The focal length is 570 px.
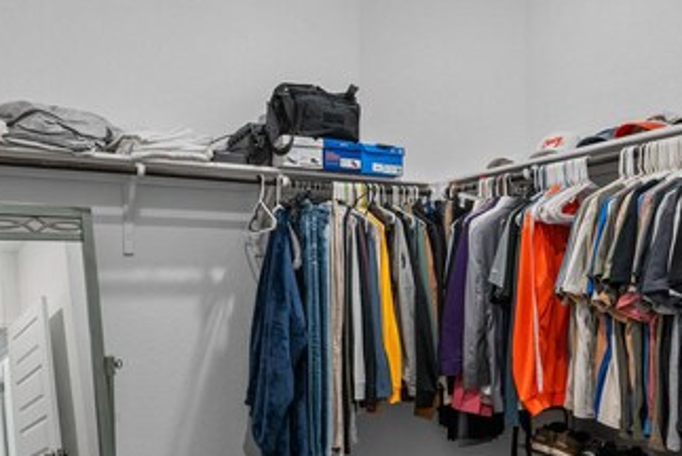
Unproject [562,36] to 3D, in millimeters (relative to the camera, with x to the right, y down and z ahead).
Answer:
(967, -838, 2799)

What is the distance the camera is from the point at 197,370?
2472 millimetres

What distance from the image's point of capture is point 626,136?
207cm

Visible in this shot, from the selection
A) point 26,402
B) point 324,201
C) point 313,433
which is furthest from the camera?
point 324,201

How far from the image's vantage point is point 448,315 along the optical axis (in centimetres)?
235

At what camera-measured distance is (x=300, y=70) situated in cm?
295

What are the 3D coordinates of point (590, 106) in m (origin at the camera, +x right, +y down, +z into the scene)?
(1.04, -0.50, 2.65)

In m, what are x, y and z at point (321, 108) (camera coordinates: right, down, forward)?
(-0.10, -0.51, 2.57)

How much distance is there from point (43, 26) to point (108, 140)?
612 millimetres

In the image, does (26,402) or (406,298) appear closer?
(26,402)

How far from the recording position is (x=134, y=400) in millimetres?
2318

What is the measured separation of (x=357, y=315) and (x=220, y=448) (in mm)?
926

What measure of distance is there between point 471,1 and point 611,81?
834mm

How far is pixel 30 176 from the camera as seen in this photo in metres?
2.17

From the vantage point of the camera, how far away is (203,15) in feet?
8.83

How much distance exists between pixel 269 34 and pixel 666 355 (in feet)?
7.07

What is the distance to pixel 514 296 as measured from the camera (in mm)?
2218

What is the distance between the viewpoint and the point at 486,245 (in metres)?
2.31

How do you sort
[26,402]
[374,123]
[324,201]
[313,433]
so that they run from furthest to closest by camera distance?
1. [374,123]
2. [324,201]
3. [313,433]
4. [26,402]

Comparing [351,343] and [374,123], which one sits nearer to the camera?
[351,343]

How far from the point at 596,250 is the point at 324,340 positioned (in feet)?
3.25

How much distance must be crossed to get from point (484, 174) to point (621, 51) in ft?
2.32

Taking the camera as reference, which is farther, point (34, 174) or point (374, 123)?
point (374, 123)
